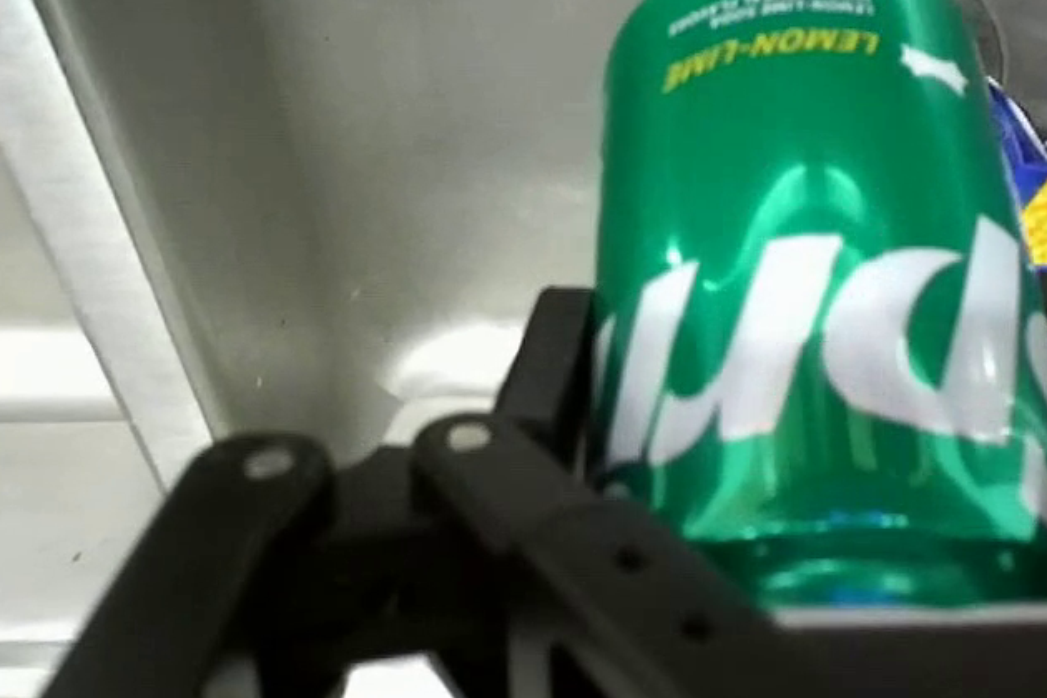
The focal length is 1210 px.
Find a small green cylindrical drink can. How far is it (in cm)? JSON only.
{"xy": [833, 416], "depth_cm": 12.3}
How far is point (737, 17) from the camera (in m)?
0.159
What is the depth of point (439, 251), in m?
0.443
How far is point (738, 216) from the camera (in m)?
0.140
